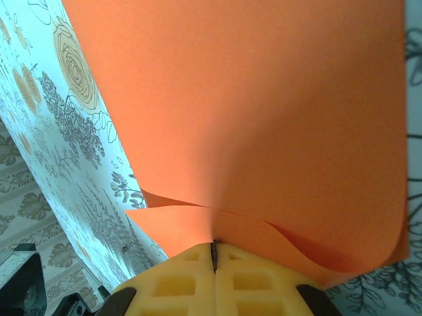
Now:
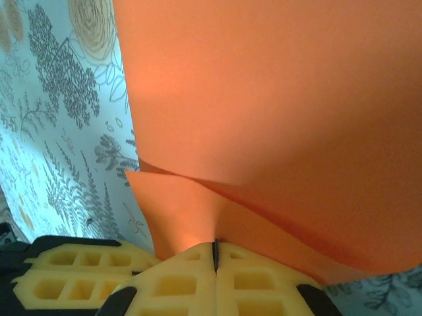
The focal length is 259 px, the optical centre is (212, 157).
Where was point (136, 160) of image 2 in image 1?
[140, 191]
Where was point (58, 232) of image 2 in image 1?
[107, 260]
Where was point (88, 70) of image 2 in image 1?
[88, 119]
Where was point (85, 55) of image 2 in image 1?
[82, 107]
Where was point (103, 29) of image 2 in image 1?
[87, 84]
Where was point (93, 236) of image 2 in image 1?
[131, 261]
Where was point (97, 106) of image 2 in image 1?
[101, 148]
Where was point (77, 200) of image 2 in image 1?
[112, 231]
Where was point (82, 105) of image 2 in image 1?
[92, 148]
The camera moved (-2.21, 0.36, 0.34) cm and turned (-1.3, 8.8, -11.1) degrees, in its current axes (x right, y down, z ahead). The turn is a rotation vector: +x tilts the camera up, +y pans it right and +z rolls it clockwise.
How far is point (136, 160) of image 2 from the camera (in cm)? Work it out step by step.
Same point in image 1: (140, 191)
Lens distortion: small
Without the rotation = (140, 191) rotated by (1.3, -8.8, 11.1) degrees = (90, 168)
Shift in x = 90 - 136 = -46 px
Pixels from centre = 90 - 212 = -122 px
Depth = (focal length * move right - pixels from centre * move ahead) / shift = (259 * (-2.21) - (-122) * 0.34) / (-46) = (-572.39 - (-41.48)) / (-46) = -530.91 / (-46) = 11.5 cm
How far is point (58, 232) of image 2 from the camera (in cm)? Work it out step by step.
Same point in image 1: (107, 260)
Lens distortion: small
Without the rotation = (107, 260) rotated by (1.3, -8.8, 11.1) degrees = (39, 234)
Shift in x = 39 - 58 = -19 px
Pixels from centre = 39 - 212 = -173 px
Depth = (focal length * move right - pixels from centre * move ahead) / shift = (259 * (-2.21) - (-173) * 0.34) / (-19) = (-572.39 - (-58.82)) / (-19) = -513.57 / (-19) = 27.0 cm
